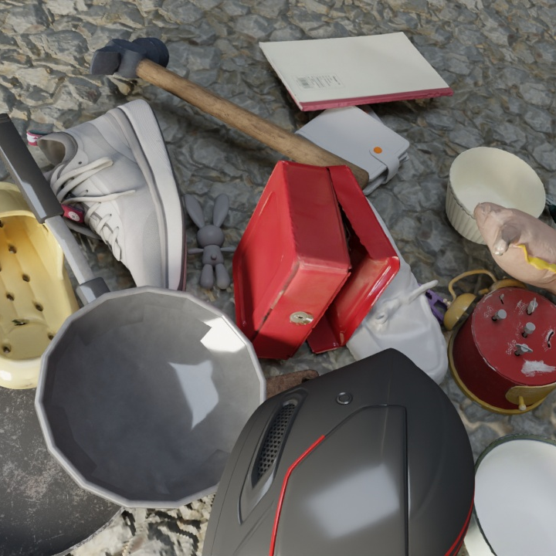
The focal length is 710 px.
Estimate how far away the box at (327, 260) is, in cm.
65.3
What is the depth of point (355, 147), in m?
0.827
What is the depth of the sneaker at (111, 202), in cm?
68.3
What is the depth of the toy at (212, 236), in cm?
72.6
